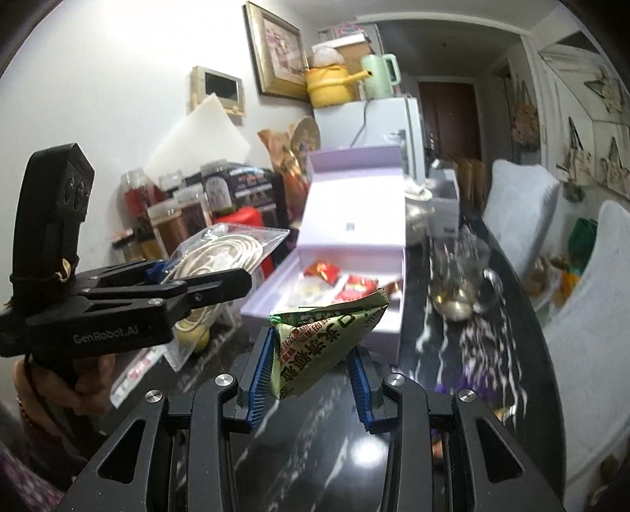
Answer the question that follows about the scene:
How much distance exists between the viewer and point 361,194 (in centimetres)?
50.3

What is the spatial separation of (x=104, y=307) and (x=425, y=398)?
0.133 meters

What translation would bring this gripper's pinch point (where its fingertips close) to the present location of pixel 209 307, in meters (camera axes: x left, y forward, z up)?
(0.069, 0.023, 0.010)

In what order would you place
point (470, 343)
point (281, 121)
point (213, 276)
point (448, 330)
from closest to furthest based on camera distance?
point (213, 276) → point (470, 343) → point (448, 330) → point (281, 121)

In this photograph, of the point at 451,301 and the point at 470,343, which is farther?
the point at 451,301

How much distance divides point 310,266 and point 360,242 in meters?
0.108

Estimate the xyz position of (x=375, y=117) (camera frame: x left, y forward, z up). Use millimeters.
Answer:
(-301, 927, 692)

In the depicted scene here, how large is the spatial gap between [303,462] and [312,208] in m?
0.481

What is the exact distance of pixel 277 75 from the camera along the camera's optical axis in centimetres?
78.4

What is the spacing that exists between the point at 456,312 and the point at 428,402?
12.02 inches

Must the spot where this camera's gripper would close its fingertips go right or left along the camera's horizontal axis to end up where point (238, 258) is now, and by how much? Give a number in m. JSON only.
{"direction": "left", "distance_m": 0.051}

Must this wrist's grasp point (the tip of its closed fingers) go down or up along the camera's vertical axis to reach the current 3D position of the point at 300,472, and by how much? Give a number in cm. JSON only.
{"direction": "down", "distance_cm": 16.1}

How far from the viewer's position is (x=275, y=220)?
22.17 inches

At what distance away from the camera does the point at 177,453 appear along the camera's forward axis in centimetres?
18.9

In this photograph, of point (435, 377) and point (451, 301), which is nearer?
point (435, 377)

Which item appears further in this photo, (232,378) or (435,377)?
(435,377)

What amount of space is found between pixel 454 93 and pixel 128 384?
14.275ft

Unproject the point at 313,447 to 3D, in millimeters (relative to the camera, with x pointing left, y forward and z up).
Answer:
(-3, 200, -183)

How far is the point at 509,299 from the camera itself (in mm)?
318

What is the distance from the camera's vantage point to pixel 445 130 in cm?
286.5

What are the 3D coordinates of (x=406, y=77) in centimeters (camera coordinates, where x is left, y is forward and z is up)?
(-143.8, 255.1, 283.7)

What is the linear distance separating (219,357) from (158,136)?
0.527 metres

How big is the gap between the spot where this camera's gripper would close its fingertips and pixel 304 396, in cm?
17.4

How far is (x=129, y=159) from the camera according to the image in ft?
1.281

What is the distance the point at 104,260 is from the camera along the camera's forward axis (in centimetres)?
37.2

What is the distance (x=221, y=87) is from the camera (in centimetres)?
56.4

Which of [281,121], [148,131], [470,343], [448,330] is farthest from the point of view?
[281,121]
